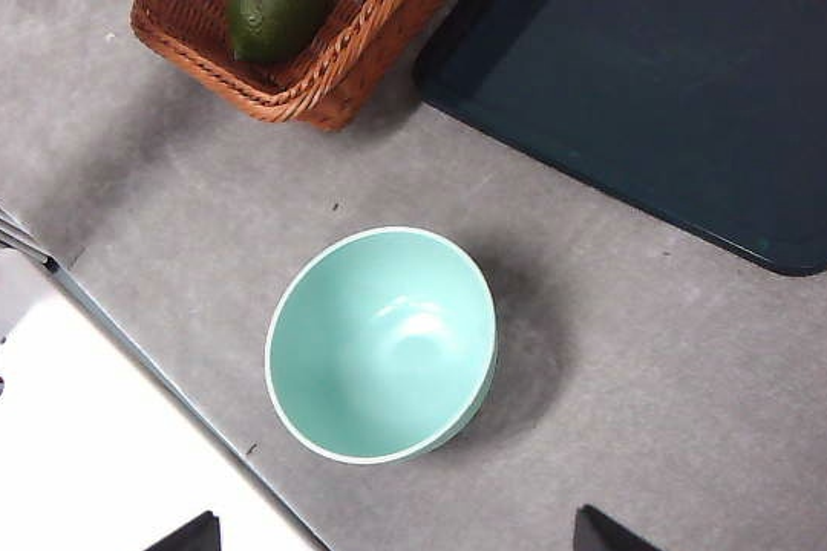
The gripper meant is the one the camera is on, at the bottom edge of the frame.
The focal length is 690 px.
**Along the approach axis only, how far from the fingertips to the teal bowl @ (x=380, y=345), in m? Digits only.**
0.258

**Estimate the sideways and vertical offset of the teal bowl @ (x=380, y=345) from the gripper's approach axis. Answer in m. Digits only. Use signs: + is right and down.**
-0.009, 0.056

